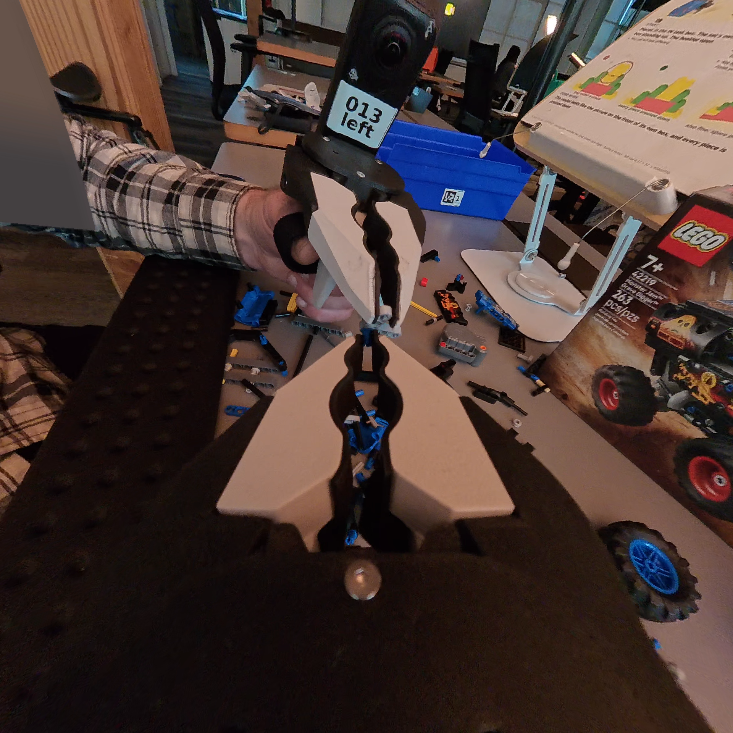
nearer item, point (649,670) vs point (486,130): point (649,670)
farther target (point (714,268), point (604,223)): point (604,223)
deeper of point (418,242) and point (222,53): point (222,53)
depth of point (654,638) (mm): 194
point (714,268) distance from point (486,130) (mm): 2843
